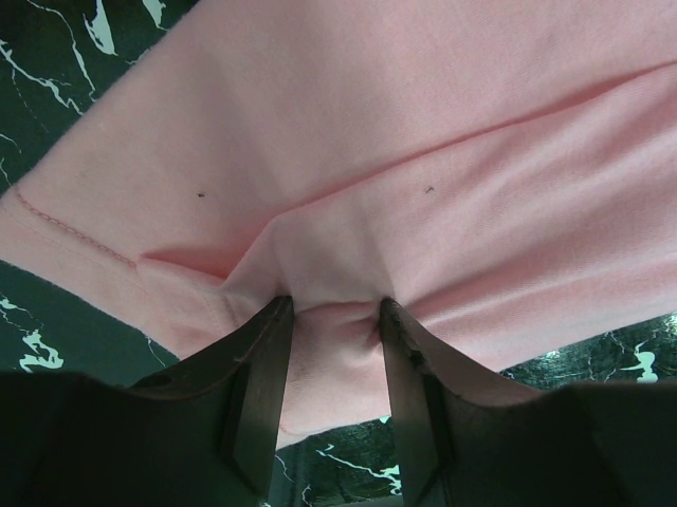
(1) Would you say the point at x=270, y=420 lies more than 0.056 metres from where the camera is?
Solution: Yes
(2) depth from camera for the point at x=59, y=211
Report lengths in m. Leave out the unit.
Solution: 0.129
(3) Which is farther out, the point at x=85, y=296 or the point at x=13, y=158?
Solution: point at x=85, y=296
(4) Taking the point at x=543, y=153 as the reference, how far behind it is the point at x=292, y=344 in depth? Report lengths in m. Leave out the unit.
Solution: 0.042
